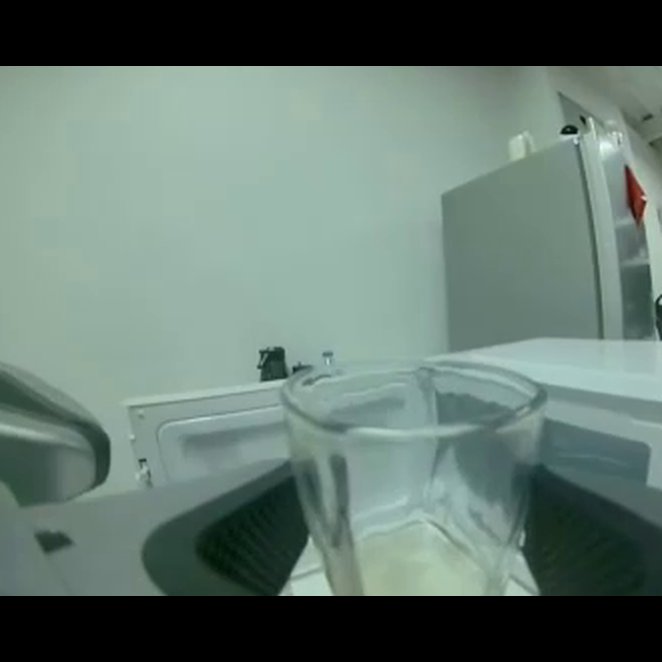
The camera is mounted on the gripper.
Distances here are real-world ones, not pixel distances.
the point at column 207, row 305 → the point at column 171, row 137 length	20.9 inches
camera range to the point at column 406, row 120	39.0 inches
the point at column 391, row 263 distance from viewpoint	38.6 inches
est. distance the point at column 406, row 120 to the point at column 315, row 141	15.0 inches
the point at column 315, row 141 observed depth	36.3 inches
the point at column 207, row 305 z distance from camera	34.1 inches
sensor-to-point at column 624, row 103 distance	56.1 inches
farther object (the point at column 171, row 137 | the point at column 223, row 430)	The point at column 171, row 137
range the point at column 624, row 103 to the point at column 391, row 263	115.9 inches
